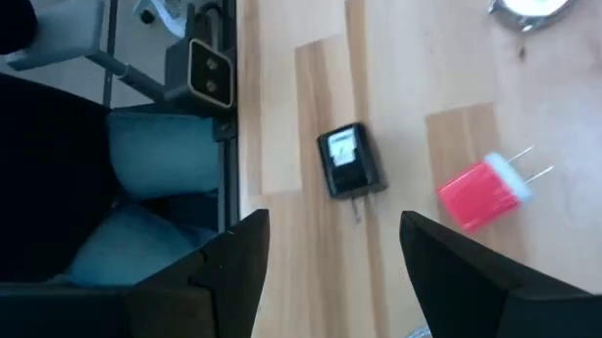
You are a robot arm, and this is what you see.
In this image, which is closer: the surface at 344,251 or the red plug adapter seen at 483,191?
Answer:
the red plug adapter seen at 483,191
which one is more distant the surface at 400,174 or the surface at 21,316
Answer:
the surface at 400,174
How far is the small black charger seen at 346,161 from where the picture was taken?
Answer:
18.1 cm
Camera-to-surface at 195,94 range?
Answer:
22.4 cm
What is the depth value of the surface at 243,295?
Answer:
7.9 cm
please estimate depth for the surface at 100,279
Answer:
49.0 cm
how far away is the surface at 460,315 from the camera in this shot
Answer:
7.1 cm
